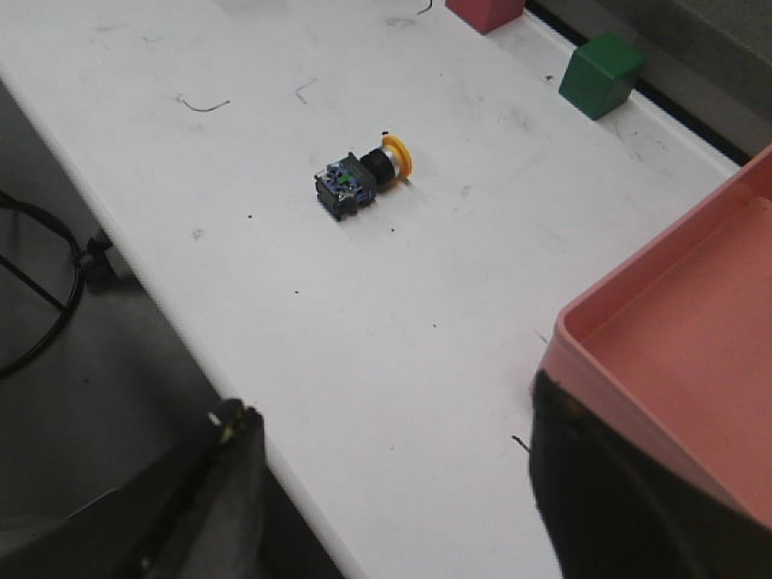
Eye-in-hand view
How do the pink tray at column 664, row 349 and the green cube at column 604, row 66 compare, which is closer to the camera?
the pink tray
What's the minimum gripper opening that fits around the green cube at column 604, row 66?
approximately 64 millimeters
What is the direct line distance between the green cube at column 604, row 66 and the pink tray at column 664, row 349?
approximately 255 millimeters
